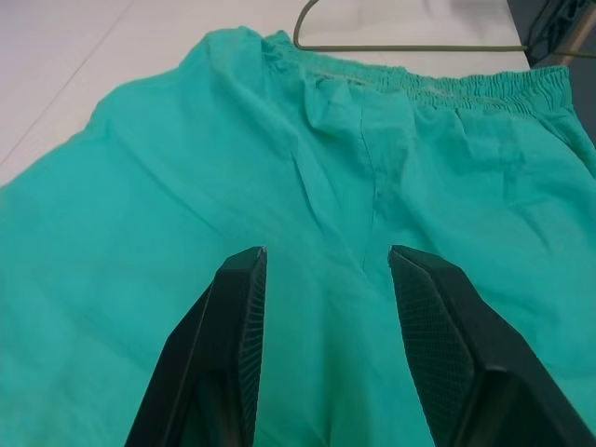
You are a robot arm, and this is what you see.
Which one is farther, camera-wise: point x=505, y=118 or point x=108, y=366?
Point x=505, y=118.

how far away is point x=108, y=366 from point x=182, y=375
0.134 meters.

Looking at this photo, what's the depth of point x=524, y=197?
0.210 meters.

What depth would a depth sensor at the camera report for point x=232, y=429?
0.066 meters.

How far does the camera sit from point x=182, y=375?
0.060 meters.

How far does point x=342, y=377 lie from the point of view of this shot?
0.155 meters.

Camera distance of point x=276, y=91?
0.259 meters.

